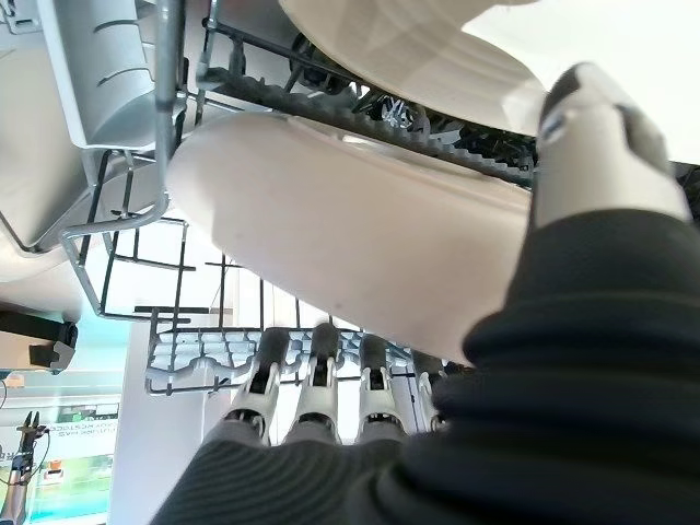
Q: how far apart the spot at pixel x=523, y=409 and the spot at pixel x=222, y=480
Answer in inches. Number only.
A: 2.2
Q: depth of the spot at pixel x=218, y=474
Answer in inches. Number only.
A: 2.6
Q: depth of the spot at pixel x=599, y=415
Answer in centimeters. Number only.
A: 4.2
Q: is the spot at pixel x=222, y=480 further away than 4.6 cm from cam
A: yes
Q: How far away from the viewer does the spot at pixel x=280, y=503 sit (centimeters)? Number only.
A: 5.9
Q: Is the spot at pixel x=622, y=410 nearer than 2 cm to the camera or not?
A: no
